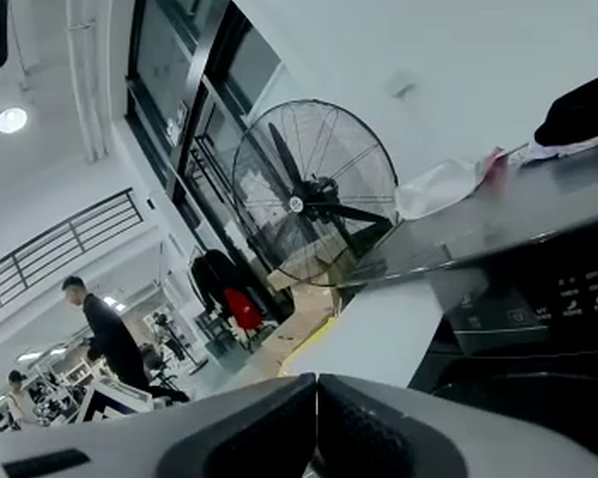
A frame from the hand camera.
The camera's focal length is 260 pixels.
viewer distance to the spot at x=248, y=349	330.6 cm
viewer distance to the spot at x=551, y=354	18.4 cm
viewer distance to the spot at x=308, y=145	101.7 cm
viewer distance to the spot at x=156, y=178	436.9 cm
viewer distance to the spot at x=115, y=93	371.0 cm
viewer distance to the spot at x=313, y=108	90.6 cm
